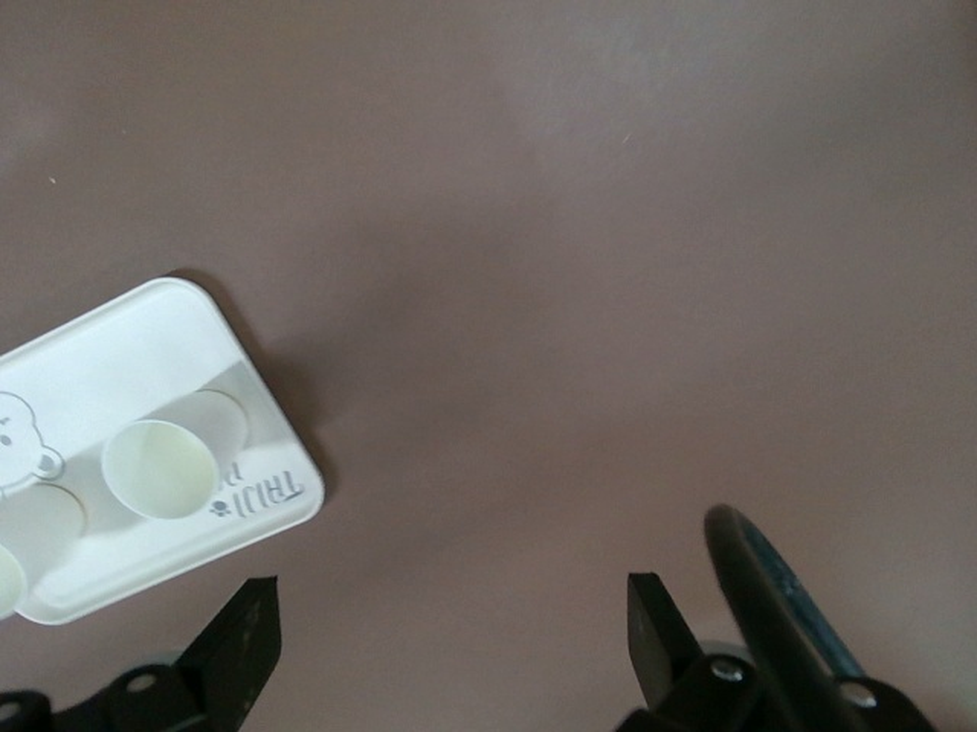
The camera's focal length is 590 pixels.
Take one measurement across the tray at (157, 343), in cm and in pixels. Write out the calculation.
Real size ≈ 23.0 cm
Opposite edges: (74, 320), (181, 572)
Size in the image = √((181 - 74)² + (572 - 320)²) = 274 px
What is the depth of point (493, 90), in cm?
39.7
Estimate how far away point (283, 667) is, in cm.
54.6
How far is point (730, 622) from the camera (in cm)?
53.2
